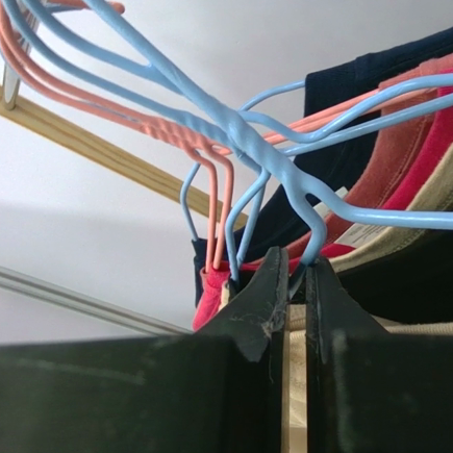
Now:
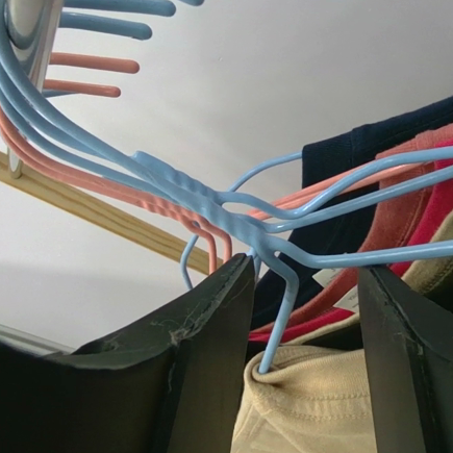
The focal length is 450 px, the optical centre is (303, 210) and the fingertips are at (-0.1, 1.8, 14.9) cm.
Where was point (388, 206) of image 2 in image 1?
[389, 136]
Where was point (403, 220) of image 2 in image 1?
[402, 151]
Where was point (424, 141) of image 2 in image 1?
[427, 69]
